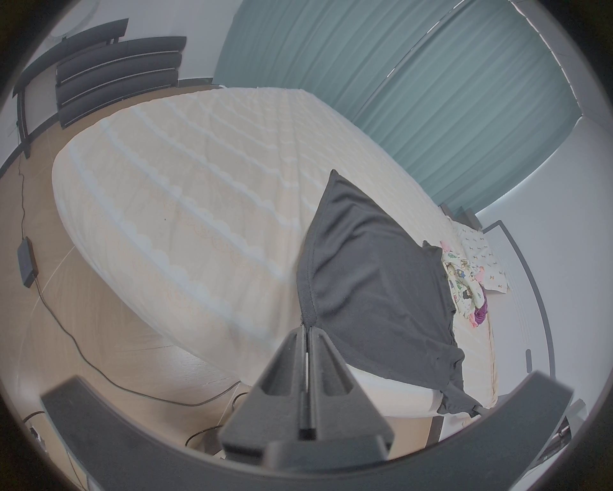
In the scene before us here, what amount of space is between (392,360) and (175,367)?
1.935 feet

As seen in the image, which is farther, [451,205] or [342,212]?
[451,205]

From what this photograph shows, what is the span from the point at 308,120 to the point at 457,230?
1.409 m

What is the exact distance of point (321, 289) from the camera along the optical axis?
0.218m

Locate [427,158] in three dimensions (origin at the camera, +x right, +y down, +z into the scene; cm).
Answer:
(115.9, -83.3, 124.5)

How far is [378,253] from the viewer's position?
1.068 ft

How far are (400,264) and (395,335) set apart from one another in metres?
0.172

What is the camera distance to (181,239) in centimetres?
16.4

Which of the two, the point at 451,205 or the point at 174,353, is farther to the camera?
the point at 451,205

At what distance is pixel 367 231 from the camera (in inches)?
13.40

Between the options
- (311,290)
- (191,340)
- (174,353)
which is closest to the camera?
(191,340)

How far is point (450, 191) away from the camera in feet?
4.437

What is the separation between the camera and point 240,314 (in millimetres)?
163

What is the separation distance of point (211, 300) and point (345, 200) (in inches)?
12.68

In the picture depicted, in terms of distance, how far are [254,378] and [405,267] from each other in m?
0.382

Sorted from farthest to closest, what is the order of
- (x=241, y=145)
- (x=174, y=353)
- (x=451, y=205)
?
1. (x=451, y=205)
2. (x=174, y=353)
3. (x=241, y=145)

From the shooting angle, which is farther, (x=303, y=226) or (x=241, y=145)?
(x=241, y=145)

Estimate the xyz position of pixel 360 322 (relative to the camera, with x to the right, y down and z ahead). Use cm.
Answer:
(8.1, 11.2, 22.2)

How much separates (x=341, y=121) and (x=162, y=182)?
1.031 metres

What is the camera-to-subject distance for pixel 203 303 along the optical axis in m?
0.150

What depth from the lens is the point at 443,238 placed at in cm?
77.1

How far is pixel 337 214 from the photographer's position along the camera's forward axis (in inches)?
12.39

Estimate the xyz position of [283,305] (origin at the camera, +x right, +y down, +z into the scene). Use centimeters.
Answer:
(-2.6, 7.1, 19.1)
